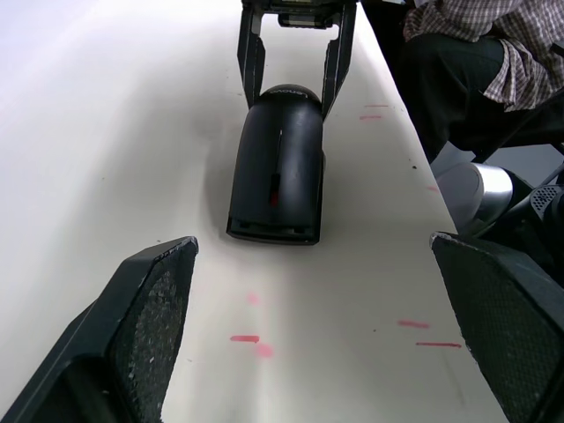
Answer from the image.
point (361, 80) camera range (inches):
14.4
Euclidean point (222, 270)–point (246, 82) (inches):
5.1
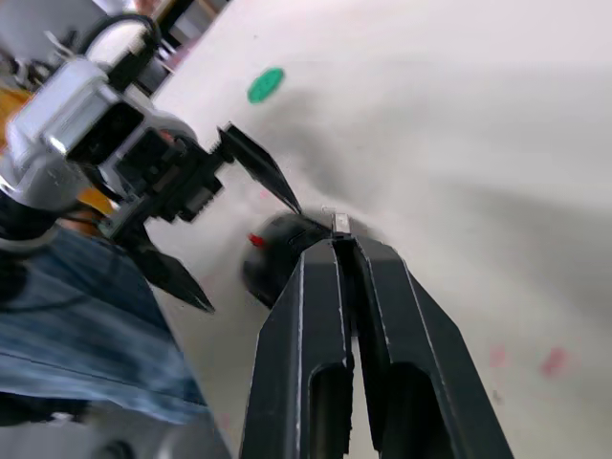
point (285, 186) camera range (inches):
8.5
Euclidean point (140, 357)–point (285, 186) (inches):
29.2
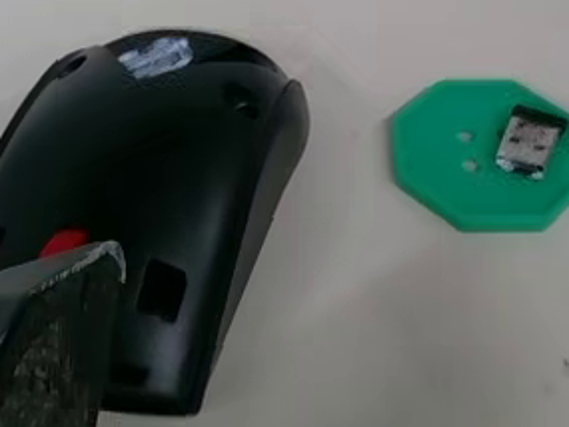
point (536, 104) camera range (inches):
7.8
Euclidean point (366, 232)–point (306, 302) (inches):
0.9
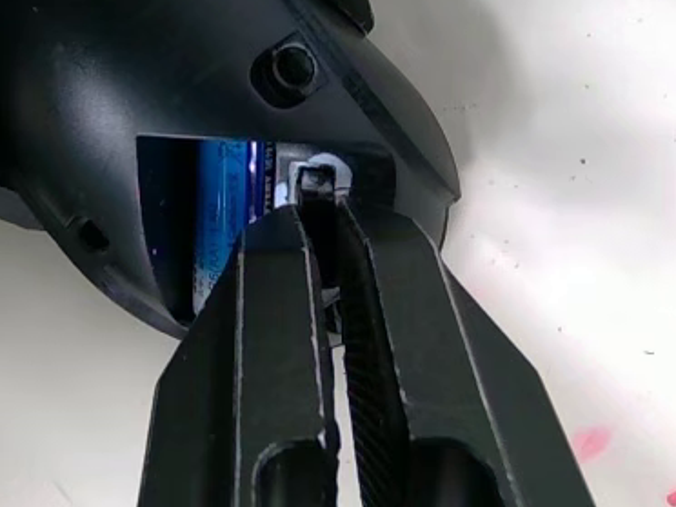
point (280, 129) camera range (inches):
4.1
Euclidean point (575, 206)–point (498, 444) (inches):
3.0
